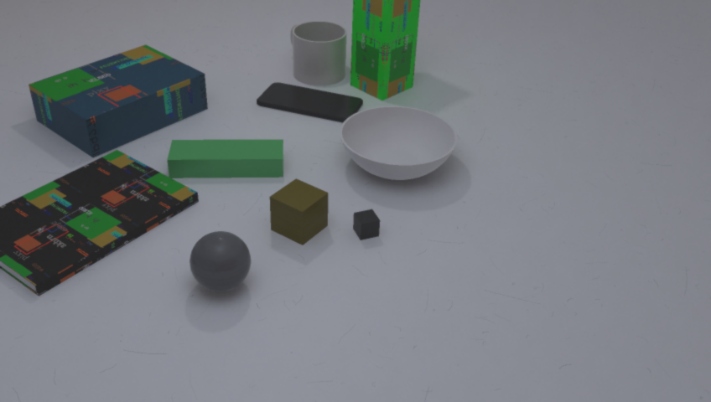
Q1. depth of the ball at (220, 261)
Tell me briefly.
A1. About 81.1 cm from the camera.

Q2. Compute the depth of the mug at (319, 55) in camera coordinates. Tell me briefly.
A2. 124.2 cm or so.

Q3. From this vantage point, how far off is the book at (85, 219)? Tell me briefly.
A3. Its depth is about 92.9 cm.

Q4. The spot at pixel (345, 38): more than 97 cm from the lens or not?
A4. yes

Q5. Depth-wise, which is further back, the spot at pixel (288, 102) or the spot at pixel (49, 175)? Tell me briefly.
A5. The spot at pixel (288, 102) is further.

